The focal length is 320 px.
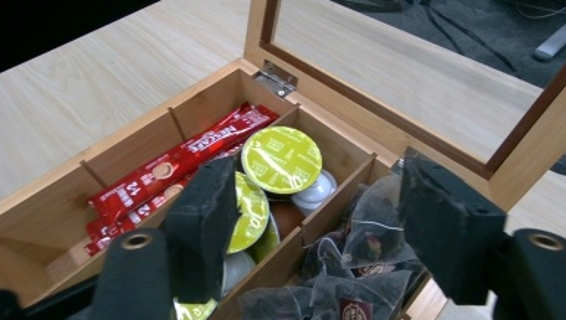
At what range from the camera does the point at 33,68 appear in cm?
41.0

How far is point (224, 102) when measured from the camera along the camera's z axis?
0.279 meters

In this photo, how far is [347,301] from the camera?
0.164 m

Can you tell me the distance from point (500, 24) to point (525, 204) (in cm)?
165.9

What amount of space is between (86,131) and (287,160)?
249mm

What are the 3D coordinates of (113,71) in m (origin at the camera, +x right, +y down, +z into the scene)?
(-0.210, -0.111, 0.398)

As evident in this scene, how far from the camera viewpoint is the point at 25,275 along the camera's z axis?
20.8cm

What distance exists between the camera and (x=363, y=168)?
20.3 centimetres

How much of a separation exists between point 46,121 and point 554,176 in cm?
51.0

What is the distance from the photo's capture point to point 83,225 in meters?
0.247

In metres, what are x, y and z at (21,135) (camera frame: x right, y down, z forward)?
(-0.276, -0.026, 0.340)

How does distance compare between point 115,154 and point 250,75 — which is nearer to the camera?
point 115,154

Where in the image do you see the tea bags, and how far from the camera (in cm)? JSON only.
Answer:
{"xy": [347, 275], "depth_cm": 17.8}

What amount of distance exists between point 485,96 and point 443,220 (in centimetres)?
13.5

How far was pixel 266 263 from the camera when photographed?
6.72 inches

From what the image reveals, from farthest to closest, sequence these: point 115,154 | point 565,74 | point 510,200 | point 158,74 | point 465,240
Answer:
point 158,74 > point 115,154 > point 510,200 > point 565,74 > point 465,240

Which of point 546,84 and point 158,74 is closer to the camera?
point 546,84

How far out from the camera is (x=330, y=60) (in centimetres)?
23.2
